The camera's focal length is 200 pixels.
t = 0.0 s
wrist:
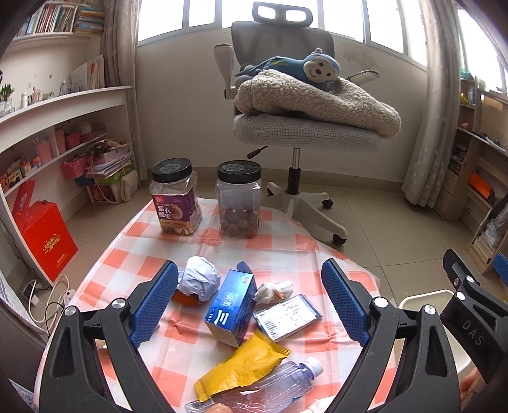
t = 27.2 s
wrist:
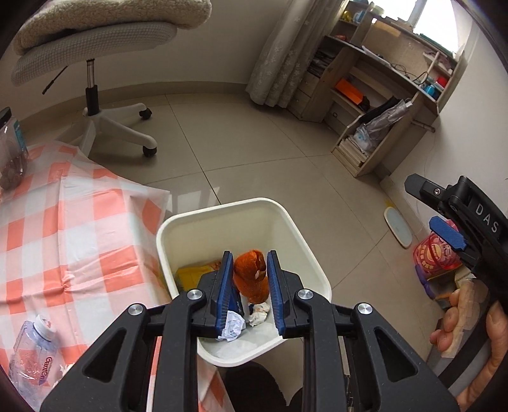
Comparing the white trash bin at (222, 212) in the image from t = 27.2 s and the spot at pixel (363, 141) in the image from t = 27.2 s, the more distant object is the spot at pixel (363, 141) in the image from t = 27.2 s.
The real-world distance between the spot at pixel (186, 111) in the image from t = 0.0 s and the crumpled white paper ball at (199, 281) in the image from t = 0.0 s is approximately 118 cm.
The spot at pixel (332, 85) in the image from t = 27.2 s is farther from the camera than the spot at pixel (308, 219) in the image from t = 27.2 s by 39 cm.
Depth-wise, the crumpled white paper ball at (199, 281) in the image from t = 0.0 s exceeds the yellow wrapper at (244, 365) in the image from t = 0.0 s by 10 cm.
